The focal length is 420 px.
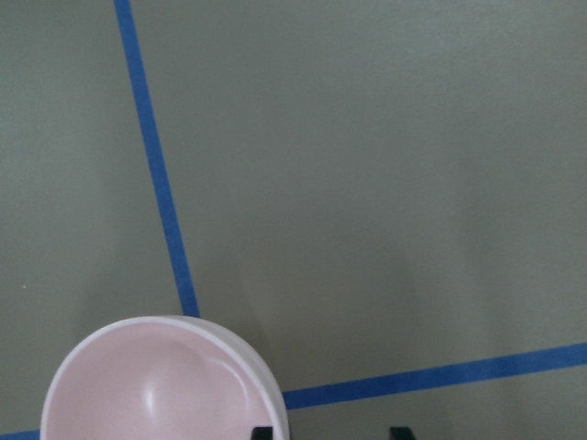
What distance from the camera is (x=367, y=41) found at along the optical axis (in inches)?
8.57

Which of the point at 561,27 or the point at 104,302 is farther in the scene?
the point at 104,302

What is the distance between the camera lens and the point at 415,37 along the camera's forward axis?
0.698 feet

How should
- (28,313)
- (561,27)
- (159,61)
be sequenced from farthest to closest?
(28,313), (159,61), (561,27)

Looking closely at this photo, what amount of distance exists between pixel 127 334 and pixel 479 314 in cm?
17.3

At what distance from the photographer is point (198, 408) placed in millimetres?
231

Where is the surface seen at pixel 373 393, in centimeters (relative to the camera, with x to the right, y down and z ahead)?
(4.1, 9.1, 21.8)

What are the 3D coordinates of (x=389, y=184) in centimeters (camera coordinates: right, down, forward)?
(4.9, -1.7, 21.6)

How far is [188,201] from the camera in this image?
242 mm

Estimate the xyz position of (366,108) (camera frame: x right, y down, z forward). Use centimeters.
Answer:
(3.8, -5.7, 21.8)

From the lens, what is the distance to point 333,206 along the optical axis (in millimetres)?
223

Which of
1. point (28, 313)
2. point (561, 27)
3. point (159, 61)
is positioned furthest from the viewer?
point (28, 313)

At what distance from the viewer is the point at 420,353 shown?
0.213m

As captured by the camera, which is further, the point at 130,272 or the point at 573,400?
the point at 130,272

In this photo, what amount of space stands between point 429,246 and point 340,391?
89 millimetres

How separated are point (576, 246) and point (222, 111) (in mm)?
191

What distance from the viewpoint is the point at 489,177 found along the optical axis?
0.676 ft

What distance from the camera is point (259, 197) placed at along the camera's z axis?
232 mm

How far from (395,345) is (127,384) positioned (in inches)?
5.65

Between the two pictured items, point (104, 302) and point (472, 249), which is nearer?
point (472, 249)

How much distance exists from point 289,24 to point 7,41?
0.187 metres

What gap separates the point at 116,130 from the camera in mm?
253

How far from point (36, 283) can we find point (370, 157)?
0.723 feet
